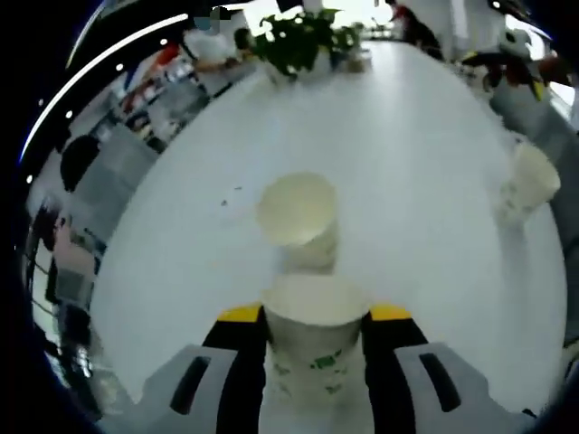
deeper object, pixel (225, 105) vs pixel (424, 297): pixel (225, 105)
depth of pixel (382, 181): 9.8 inches
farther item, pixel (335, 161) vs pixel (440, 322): pixel (335, 161)
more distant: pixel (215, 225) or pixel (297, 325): pixel (215, 225)
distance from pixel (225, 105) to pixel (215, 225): 26.7 inches
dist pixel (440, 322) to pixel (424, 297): 1.3 inches
